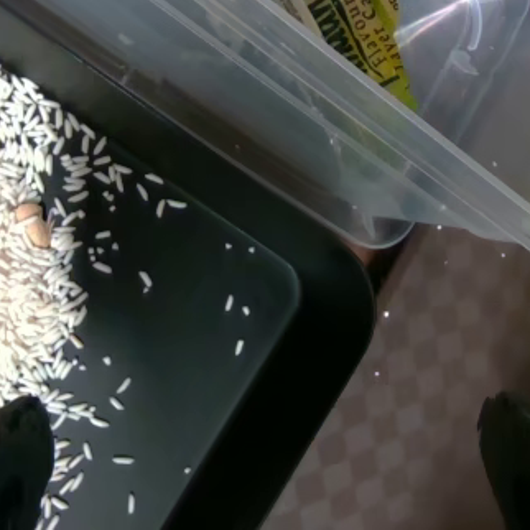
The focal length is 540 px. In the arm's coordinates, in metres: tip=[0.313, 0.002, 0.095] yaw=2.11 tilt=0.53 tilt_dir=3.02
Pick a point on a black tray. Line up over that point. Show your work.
Black tray: pixel (224, 308)
Spot straight below the gripper: (162, 315)
Offset right in the image: about 0.023 m
Offset up in the image: about 0.001 m
Image right, in the arm's axes = (cos(yaw), sin(yaw)) = (cos(2.11), sin(2.11)) = (-0.513, 0.858)
Image up, in the arm's axes = (-sin(yaw), cos(yaw)) = (-0.858, -0.513)
Move = offset right * image right + offset up * image up = 0.023 * (-0.513, 0.858) + 0.001 * (-0.858, -0.513) = (-0.013, 0.019) m
Target = tip + move = (0.313, 0.002) + (-0.013, 0.019) = (0.300, 0.021) m
Distance to move = sqrt((-0.013)^2 + 0.019^2) = 0.023 m
Lined up before the move (within 0.02 m)? 0.023 >= 0.02, so no
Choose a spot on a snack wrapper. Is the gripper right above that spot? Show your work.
Snack wrapper: pixel (354, 12)
Spot straight below the gripper: (162, 315)
Offset right in the image: about 0.061 m
Offset up in the image: about 0.107 m
Image right, in the arm's axes = (cos(yaw), sin(yaw)) = (cos(2.11), sin(2.11)) = (-0.513, 0.858)
Image up, in the arm's axes = (-sin(yaw), cos(yaw)) = (-0.858, -0.513)
Move = offset right * image right + offset up * image up = 0.061 * (-0.513, 0.858) + 0.107 * (-0.858, -0.513) = (-0.123, -0.003) m
Target = tip + move = (0.313, 0.002) + (-0.123, -0.003) = (0.190, -0.001) m
Distance to move = sqrt((-0.123)^2 + (-0.003)^2) = 0.123 m
Lined up (within 0.02 m)? 0.123 >= 0.02, so no
